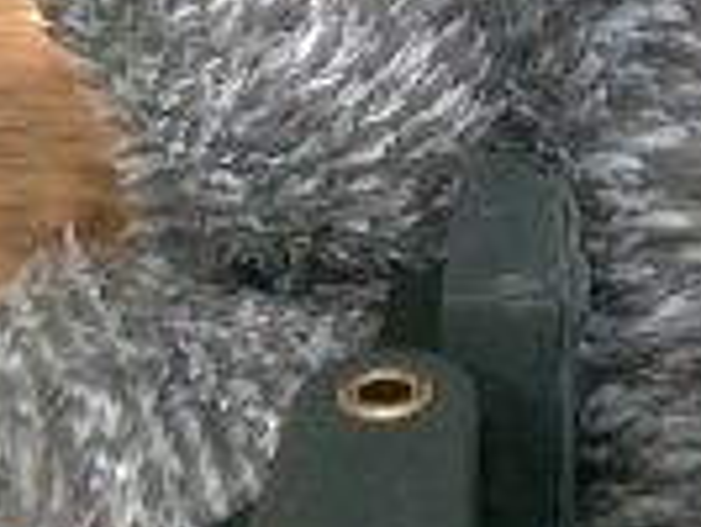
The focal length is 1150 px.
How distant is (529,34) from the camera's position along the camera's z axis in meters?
0.093

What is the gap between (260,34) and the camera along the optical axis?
4.12 inches

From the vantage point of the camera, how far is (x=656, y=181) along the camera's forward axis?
0.281ft

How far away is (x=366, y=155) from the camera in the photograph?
106 millimetres

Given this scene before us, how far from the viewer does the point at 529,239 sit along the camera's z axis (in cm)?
8.2

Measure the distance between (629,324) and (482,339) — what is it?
18 millimetres

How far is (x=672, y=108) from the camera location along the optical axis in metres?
0.084

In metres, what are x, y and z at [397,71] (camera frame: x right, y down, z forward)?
(0.004, -0.017, 0.103)

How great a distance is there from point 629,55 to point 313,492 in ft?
0.134

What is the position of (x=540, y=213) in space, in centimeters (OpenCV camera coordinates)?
(1.4, -0.4, 8.5)

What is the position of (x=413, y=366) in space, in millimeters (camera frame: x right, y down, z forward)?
(4, 6, 74)

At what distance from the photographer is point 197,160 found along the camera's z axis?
0.375ft

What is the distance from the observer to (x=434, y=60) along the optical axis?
0.102 meters

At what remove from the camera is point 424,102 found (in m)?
0.104
